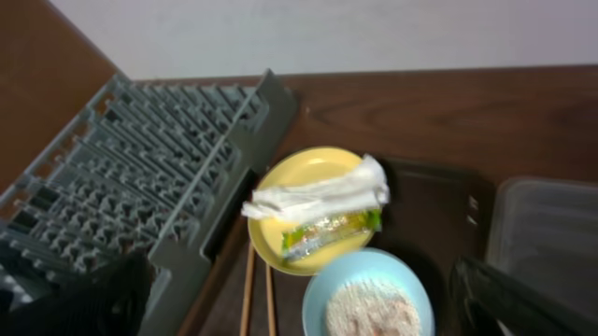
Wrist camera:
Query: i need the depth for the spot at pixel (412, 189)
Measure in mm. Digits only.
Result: 380
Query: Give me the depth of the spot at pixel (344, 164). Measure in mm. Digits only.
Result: 429
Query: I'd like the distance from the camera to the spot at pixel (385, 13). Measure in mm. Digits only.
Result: 438
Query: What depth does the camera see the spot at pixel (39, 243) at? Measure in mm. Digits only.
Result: 569
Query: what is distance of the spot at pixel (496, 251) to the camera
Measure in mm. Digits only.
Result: 219
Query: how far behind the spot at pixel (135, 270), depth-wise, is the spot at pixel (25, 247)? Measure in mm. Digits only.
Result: 461
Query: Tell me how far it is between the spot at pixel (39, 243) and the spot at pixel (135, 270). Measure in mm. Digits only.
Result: 662
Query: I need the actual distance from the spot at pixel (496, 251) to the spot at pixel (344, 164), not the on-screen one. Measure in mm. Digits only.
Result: 233
